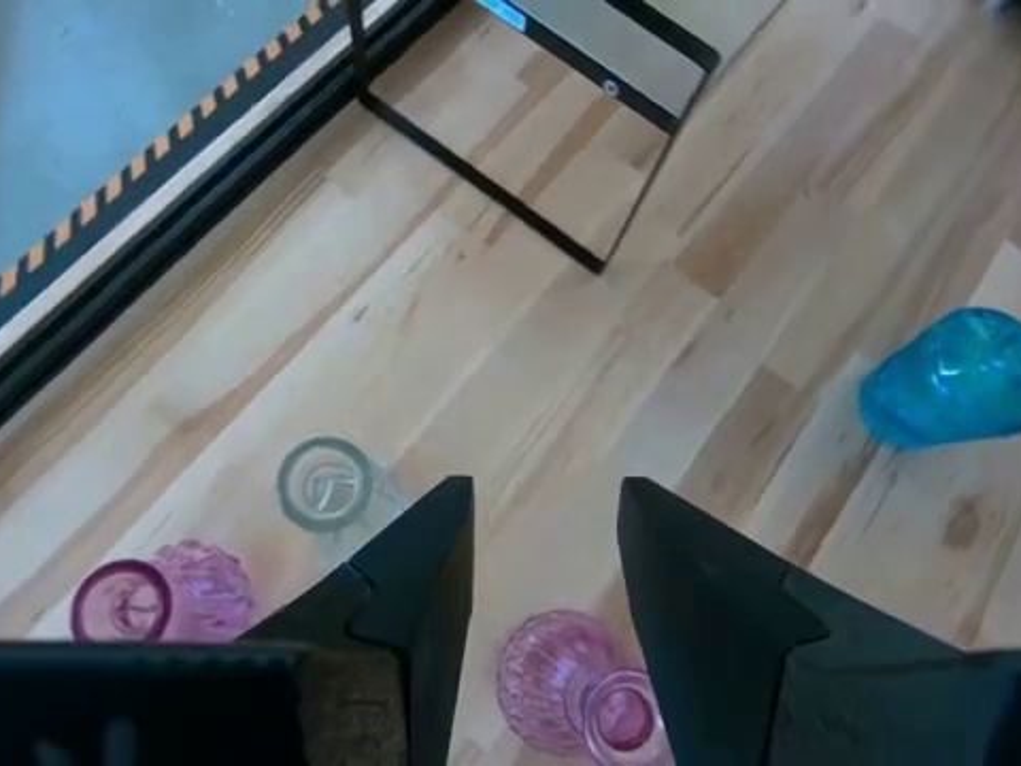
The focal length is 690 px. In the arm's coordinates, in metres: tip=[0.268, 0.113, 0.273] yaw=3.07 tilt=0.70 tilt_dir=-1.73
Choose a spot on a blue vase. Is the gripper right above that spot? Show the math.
Blue vase: pixel (964, 386)
Where the gripper would land: (478, 600)
Error right in the picture ≈ 0.247 m
Error up in the picture ≈ 0.102 m
Picture right, in the arm's axes = (cos(yaw), sin(yaw)) = (cos(3.07), sin(3.07)) = (-0.997, 0.072)
Picture up, in the arm's axes = (-sin(yaw), cos(yaw)) = (-0.072, -0.997)
Move = error right × picture right + error up × picture up = 0.247 × (-0.997, 0.072) + 0.102 × (-0.072, -0.997) = (-0.254, -0.084) m
Target = tip + move = (0.268, 0.113) + (-0.254, -0.084) = (0.014, 0.029) m
Distance to move = √((-0.254)² + (-0.084)²) = 0.268 m
Lined up (within 0.02 m)? 0.268 ≥ 0.02, so no
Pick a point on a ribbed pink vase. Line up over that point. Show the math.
Ribbed pink vase: pixel (175, 596)
Where the gripper would land: (478, 600)
Error right in the picture ≈ -0.122 m
Error up in the picture ≈ -0.005 m
Picture right, in the arm's axes = (cos(yaw), sin(yaw)) = (cos(3.07), sin(3.07)) = (-0.997, 0.072)
Picture up, in the arm's axes = (-sin(yaw), cos(yaw)) = (-0.072, -0.997)
Move = error right × picture right + error up × picture up = -0.122 × (-0.997, 0.072) + (-0.005) × (-0.072, -0.997) = (0.122, -0.004) m
Target = tip + move = (0.268, 0.113) + (0.122, -0.004) = (0.390, 0.109) m
Distance to move = √(0.122² + (-0.004)²) = 0.122 m
Already lined up (within 0.02 m)? 0.122 ≥ 0.02, so no
